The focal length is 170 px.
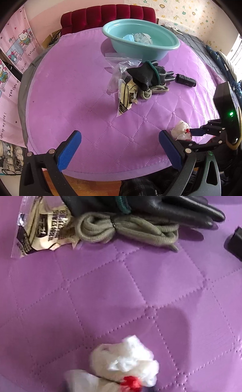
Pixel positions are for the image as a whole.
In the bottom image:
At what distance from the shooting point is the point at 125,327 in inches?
5.51

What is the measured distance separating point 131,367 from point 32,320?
0.361ft

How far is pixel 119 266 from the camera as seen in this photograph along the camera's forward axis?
0.159 m

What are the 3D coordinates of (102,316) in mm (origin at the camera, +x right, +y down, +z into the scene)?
(-16, 19, 145)

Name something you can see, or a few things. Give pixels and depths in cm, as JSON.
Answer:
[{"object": "counter", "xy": [214, 318], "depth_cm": 13.2}]

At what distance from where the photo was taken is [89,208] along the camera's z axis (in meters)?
0.135

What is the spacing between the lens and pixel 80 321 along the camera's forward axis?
0.146 m

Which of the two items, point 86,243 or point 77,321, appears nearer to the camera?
point 77,321

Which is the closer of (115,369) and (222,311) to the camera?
(115,369)

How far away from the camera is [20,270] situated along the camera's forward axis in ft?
0.568

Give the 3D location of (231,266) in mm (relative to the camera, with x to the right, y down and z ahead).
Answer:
(107, -33, 145)

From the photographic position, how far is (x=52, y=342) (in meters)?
0.143

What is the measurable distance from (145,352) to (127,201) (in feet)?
0.368

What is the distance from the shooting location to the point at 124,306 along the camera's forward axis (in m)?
0.146

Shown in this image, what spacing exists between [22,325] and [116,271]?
107 millimetres

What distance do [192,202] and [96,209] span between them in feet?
0.269

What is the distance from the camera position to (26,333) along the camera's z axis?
14.9 cm

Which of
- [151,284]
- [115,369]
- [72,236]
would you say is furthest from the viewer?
[72,236]
